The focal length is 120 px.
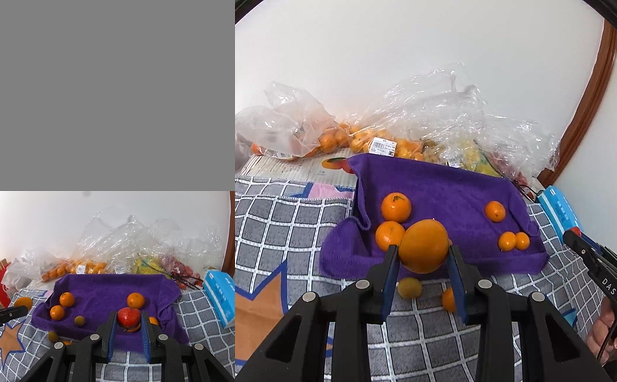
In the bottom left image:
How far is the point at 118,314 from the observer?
0.115 m

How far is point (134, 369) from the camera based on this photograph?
17.0 cm

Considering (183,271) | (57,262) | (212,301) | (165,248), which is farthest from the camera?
(57,262)

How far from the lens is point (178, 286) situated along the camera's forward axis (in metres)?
0.297

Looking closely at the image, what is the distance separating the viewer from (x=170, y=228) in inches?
10.14

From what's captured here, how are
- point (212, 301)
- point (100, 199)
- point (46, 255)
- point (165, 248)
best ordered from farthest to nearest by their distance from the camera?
point (46, 255), point (100, 199), point (165, 248), point (212, 301)

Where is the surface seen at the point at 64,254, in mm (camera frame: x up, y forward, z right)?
(156, 528, -264)

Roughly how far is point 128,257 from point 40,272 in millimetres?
326

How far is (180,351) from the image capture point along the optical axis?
63 mm

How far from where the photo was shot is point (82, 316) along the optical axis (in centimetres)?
26.5

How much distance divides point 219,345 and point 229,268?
1.442 feet

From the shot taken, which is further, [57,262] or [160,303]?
[57,262]

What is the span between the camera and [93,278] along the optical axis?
0.383 metres

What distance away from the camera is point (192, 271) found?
33.3 cm

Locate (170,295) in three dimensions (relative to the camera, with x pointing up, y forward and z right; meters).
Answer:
(-0.021, 0.266, 0.127)

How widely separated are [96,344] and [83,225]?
481mm

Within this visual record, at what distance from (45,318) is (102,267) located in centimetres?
26.3

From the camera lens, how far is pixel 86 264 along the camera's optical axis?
44.4cm

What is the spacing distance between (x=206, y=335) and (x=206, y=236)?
1.081 ft

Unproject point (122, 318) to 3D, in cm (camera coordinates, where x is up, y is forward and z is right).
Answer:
(-3.0, 11.0, 0.5)

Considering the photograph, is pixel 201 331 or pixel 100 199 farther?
pixel 100 199

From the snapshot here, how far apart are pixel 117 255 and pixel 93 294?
159 mm
